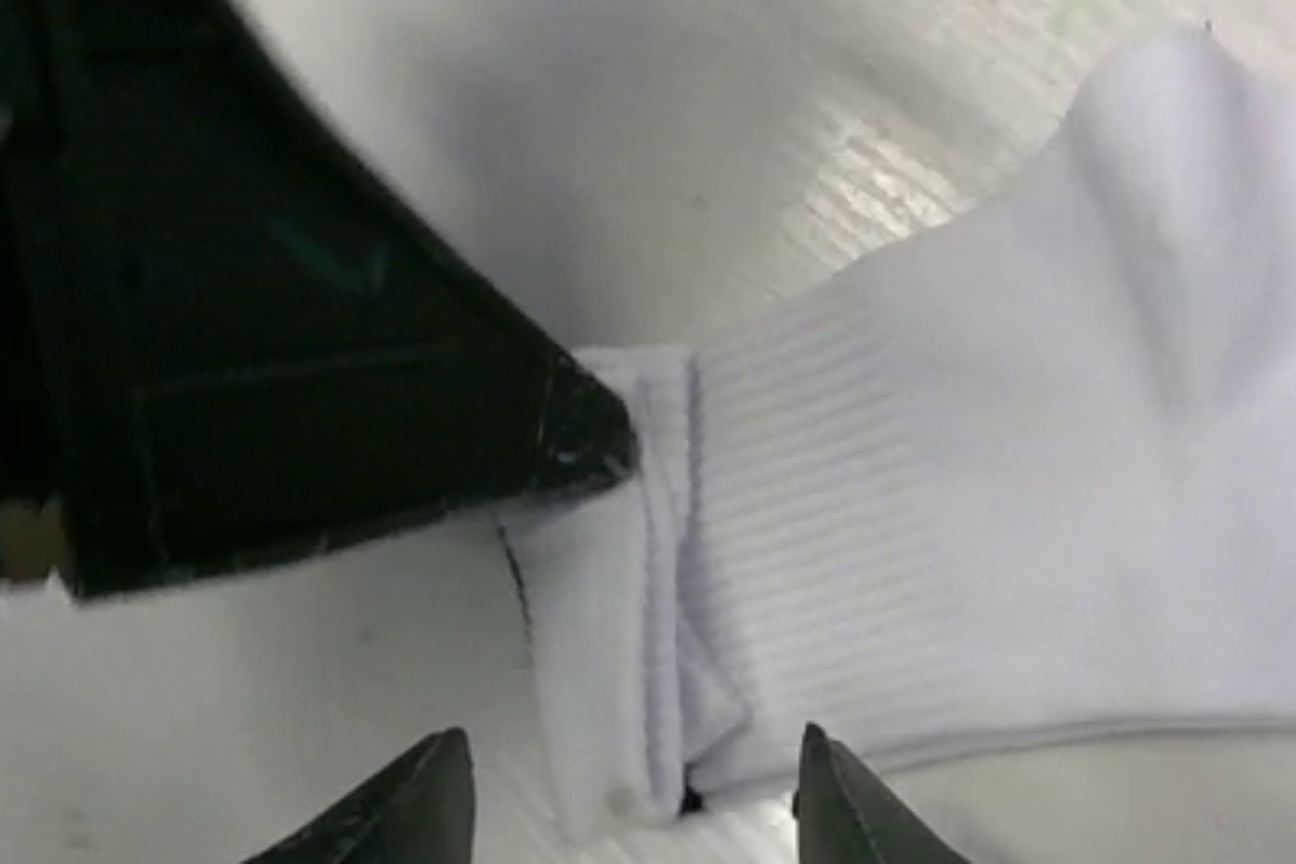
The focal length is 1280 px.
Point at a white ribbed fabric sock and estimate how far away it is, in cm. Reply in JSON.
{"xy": [1281, 414], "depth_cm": 17.9}
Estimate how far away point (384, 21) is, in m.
0.244
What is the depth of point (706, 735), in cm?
20.1
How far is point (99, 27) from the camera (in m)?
0.136
